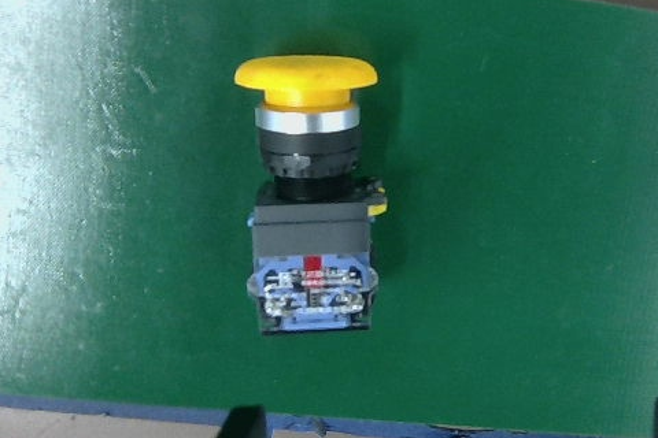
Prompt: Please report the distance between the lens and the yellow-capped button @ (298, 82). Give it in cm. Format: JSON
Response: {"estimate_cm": 16.9}

